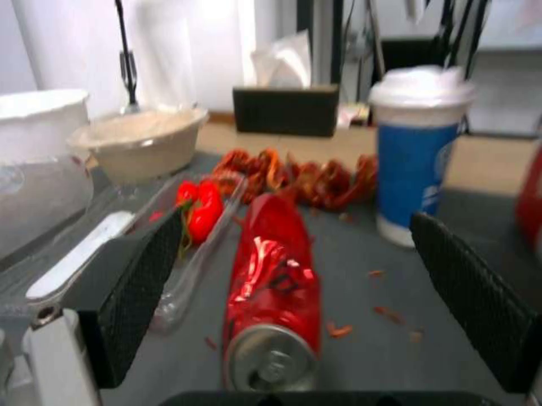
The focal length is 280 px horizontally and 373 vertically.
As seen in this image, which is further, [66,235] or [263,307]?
[66,235]

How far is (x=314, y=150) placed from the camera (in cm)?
49.4

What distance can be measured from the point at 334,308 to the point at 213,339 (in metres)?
0.10

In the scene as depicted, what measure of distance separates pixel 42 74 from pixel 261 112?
3.057 feet

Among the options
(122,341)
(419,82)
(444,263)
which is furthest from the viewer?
(419,82)

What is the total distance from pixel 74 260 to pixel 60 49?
0.94 meters

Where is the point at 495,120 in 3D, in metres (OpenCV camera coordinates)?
(1.860, -0.525, 2.247)

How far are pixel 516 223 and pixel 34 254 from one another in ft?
1.70

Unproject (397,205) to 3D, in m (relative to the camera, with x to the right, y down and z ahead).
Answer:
(0.124, 0.001, 0.269)

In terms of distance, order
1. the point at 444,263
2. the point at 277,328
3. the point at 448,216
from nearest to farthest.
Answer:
the point at 444,263 → the point at 277,328 → the point at 448,216

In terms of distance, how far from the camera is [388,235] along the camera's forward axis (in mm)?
283

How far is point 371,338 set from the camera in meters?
0.20

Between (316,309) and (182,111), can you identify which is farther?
(182,111)

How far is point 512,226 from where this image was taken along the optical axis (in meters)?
0.29

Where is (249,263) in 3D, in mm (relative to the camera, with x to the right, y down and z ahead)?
(-16, 32, 197)

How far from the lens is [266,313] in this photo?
148mm

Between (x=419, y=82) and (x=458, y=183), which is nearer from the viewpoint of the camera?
(x=419, y=82)

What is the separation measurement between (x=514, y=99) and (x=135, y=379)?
2923mm

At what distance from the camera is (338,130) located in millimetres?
577

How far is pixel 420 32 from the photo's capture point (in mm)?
2165

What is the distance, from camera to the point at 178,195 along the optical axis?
32.5 centimetres

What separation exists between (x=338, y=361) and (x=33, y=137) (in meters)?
0.49

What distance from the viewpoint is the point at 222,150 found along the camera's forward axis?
0.52 metres
